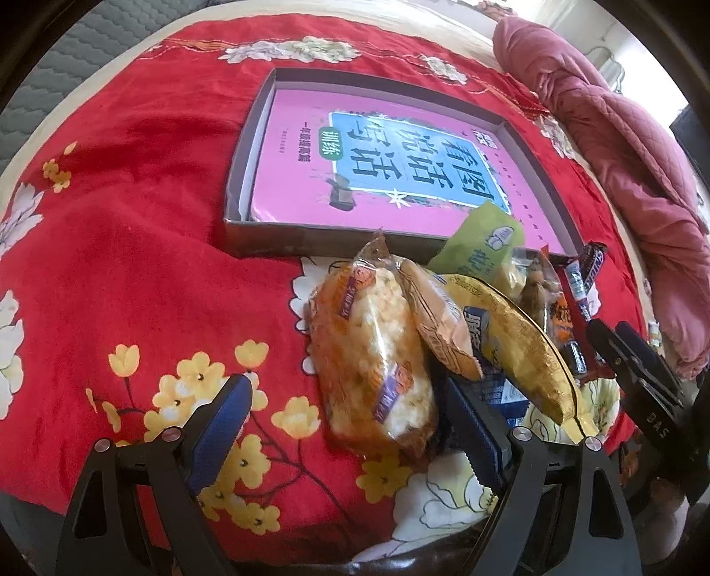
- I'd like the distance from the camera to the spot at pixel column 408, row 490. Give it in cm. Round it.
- I'd estimate 12 centimeters.
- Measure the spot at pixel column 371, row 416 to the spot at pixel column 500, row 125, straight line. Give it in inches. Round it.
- approx 15 inches
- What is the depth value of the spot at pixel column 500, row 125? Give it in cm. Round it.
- The camera is 27 centimeters from the spot at pixel column 500, row 125.
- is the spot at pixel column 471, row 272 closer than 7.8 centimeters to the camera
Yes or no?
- no
